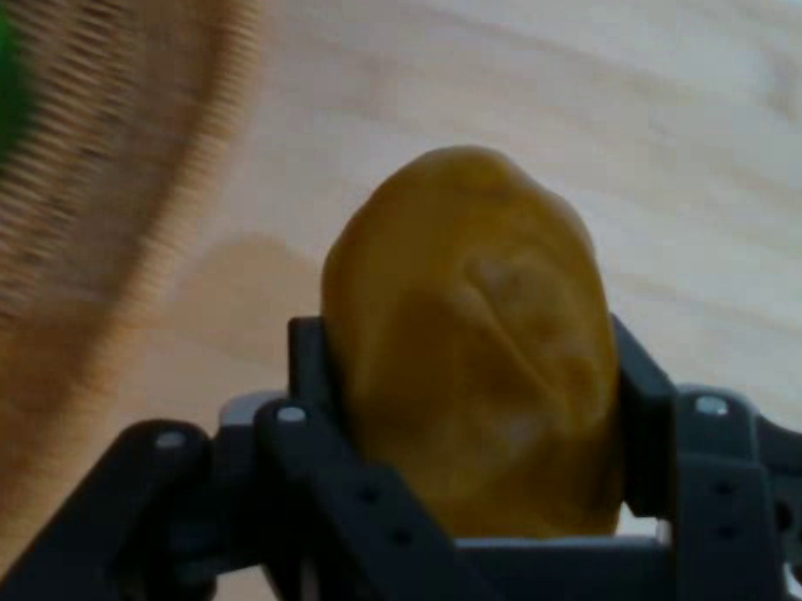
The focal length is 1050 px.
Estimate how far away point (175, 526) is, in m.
0.128
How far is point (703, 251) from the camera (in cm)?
38.2
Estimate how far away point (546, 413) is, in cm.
14.3
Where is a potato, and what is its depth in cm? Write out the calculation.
Location: (478, 331)
Endpoints: (329, 347), (615, 338)
Size in pixels = sqrt((615 - 329)**2 + (347 - 338)**2) = 286 px
Real size ~ 4.1 cm
Depth = focal length * real size / size in pixels = 1050 * 4.1 / 286 = 15.1 cm
